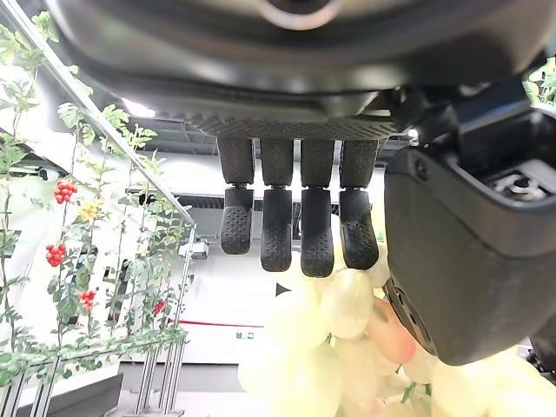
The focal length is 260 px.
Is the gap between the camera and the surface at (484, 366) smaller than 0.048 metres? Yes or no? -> no
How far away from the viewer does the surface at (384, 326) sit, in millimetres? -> 114 millimetres
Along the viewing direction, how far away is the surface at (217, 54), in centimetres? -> 4.7 centimetres
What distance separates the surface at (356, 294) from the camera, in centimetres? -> 11.0 centimetres
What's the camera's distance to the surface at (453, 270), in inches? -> 2.5 inches
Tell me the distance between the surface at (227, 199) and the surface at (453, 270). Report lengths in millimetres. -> 105 millimetres
